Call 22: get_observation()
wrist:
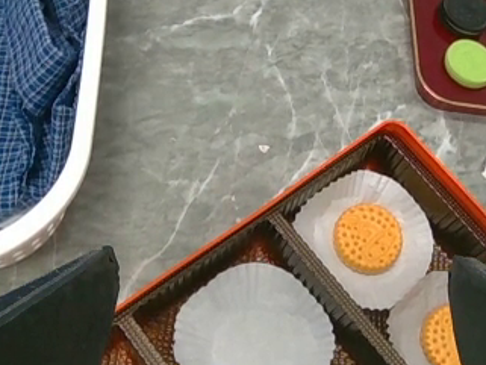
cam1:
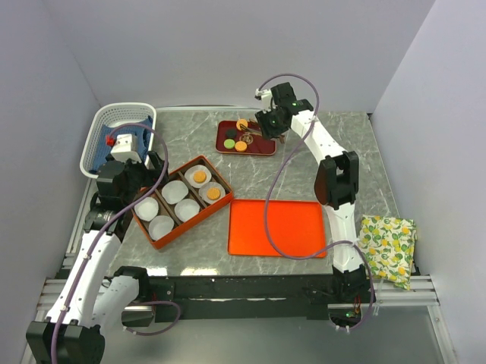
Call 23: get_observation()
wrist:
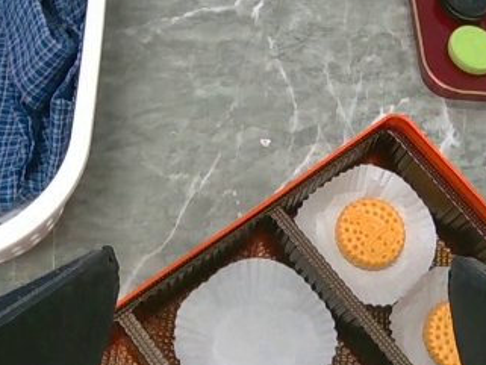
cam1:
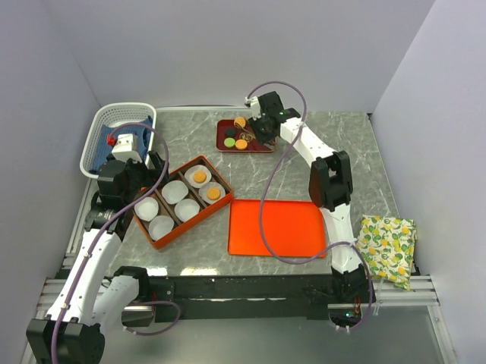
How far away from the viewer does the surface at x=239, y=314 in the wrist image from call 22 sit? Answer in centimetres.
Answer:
~36.3cm
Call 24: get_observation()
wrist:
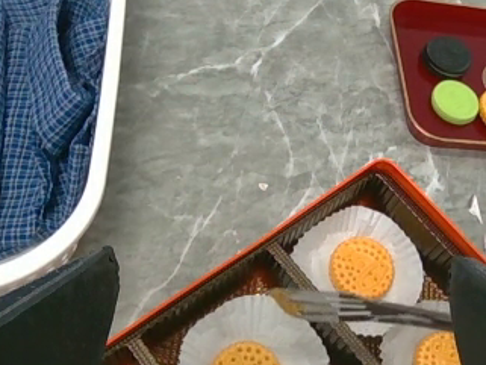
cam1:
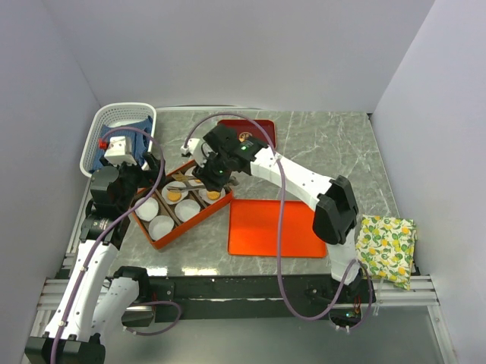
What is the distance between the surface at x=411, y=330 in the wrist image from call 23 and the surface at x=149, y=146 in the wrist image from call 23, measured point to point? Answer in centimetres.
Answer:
~21.4cm
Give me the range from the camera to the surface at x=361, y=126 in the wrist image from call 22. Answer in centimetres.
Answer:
~44.8cm
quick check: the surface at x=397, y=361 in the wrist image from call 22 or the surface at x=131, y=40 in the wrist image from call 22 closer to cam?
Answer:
The surface at x=397, y=361 in the wrist image from call 22
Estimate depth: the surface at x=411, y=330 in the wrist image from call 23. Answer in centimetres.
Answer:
~37.1cm
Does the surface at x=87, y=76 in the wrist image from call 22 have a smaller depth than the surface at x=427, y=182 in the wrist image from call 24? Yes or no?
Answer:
Yes
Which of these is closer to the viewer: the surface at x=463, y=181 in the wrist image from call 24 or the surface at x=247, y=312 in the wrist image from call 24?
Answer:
The surface at x=247, y=312 in the wrist image from call 24
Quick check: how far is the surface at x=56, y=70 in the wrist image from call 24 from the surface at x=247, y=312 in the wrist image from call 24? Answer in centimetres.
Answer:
~19.9cm
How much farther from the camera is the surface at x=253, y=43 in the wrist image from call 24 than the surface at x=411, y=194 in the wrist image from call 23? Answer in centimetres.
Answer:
13.5cm
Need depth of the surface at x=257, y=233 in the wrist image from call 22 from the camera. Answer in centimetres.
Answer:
~37.1cm
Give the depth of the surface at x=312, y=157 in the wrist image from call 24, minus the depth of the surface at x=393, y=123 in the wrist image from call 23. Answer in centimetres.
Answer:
9.7cm
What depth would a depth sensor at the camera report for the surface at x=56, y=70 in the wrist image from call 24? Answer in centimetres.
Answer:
~39.5cm
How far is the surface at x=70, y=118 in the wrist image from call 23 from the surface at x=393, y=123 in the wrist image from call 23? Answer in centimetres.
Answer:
~19.7cm
